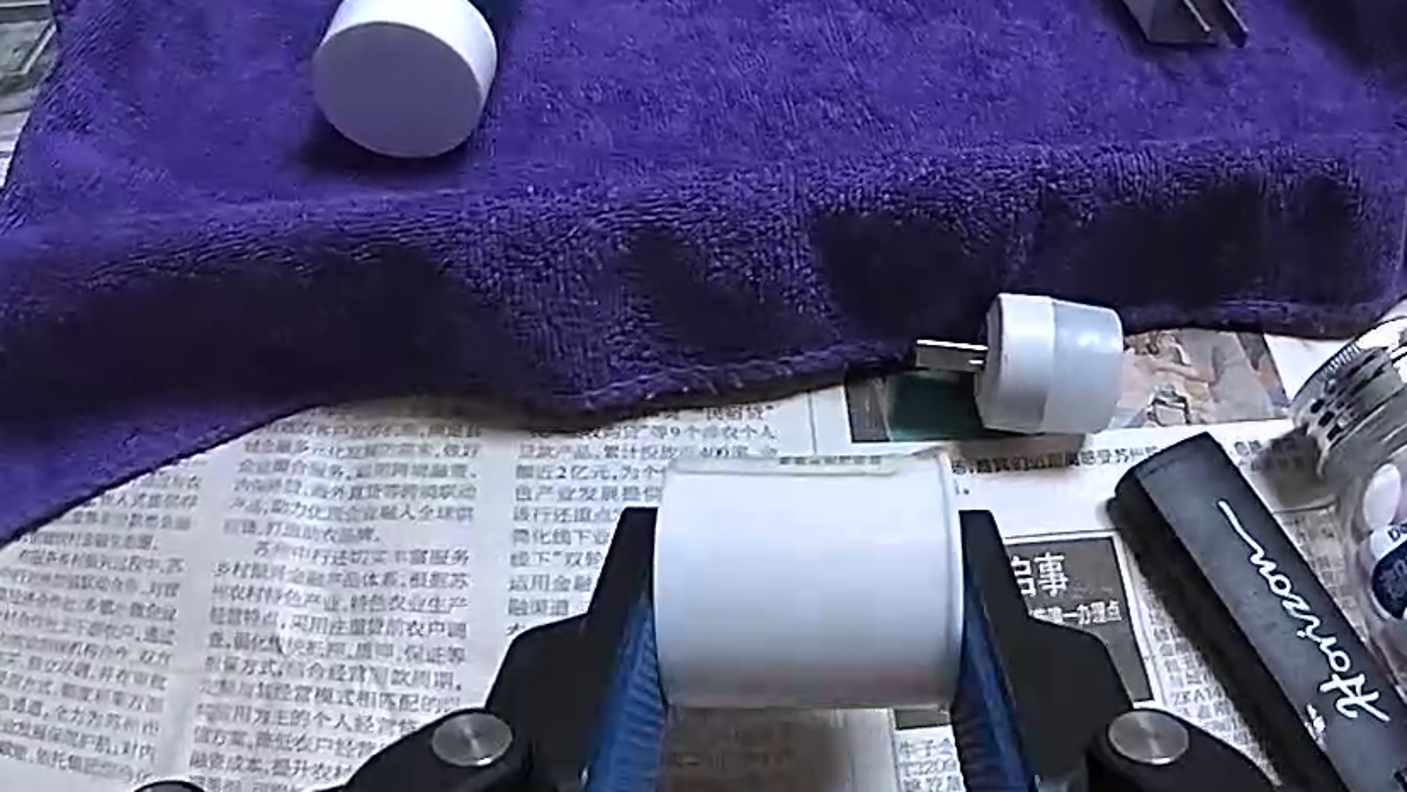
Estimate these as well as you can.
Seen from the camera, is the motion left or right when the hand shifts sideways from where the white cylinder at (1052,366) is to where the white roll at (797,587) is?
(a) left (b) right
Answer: a
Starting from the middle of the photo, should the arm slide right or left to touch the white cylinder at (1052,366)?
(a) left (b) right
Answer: b
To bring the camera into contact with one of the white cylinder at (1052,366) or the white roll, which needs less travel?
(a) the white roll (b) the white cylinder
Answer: a
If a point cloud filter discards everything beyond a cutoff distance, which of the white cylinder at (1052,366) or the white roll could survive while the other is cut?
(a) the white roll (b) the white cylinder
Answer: a
